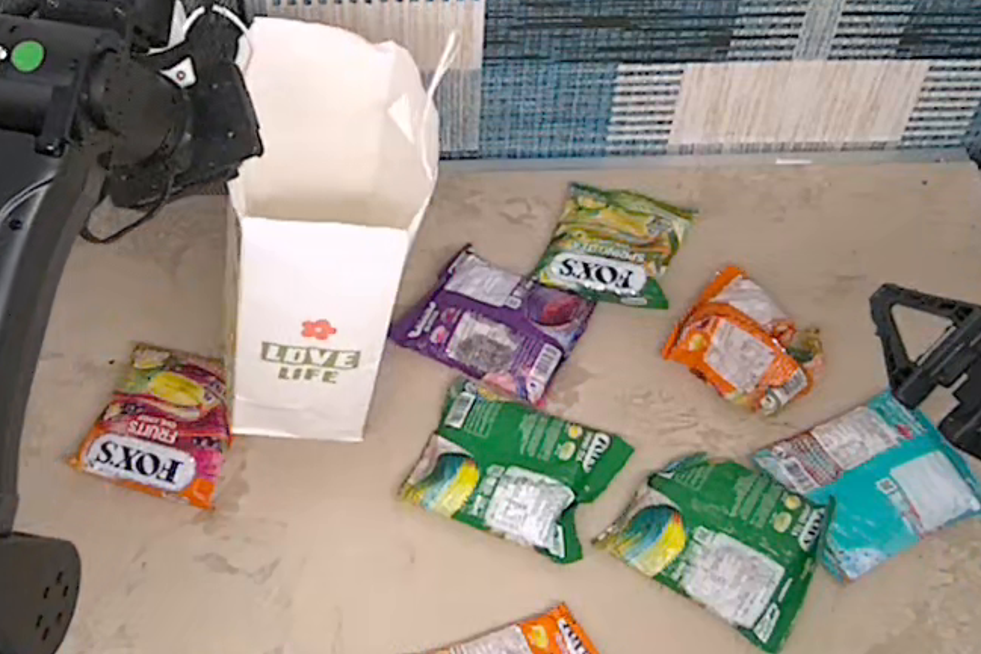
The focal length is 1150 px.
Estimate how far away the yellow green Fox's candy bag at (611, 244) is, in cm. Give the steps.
Physical size ≈ 11.7 cm
Opposite edges: (555, 226), (667, 263)
Apparent size = sqrt((667 - 555)^2 + (263 - 226)^2) = 118 px
Distance = focal length * physical size / apparent size = 1150 * 11.7 / 118 = 114.0 cm
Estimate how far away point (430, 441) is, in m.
1.02
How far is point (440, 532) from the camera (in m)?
0.95
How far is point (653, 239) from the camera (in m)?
1.14
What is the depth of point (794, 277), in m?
1.16
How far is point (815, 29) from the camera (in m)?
1.17
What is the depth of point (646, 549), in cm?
93.8
